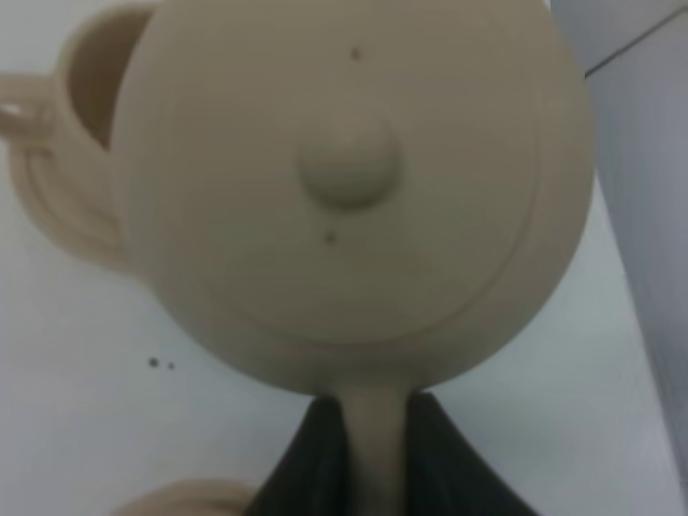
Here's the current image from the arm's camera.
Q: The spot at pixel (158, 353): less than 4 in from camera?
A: Nope
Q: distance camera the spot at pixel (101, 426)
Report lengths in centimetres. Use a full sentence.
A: The depth of the spot at pixel (101, 426) is 18.3 cm.
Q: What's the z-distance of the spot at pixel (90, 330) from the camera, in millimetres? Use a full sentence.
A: From the viewpoint of this photo, the spot at pixel (90, 330) is 191 mm away.
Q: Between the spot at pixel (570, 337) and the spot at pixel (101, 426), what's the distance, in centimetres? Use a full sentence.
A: The distance from the spot at pixel (570, 337) to the spot at pixel (101, 426) is 18.0 cm.
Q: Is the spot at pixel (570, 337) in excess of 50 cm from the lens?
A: Nope
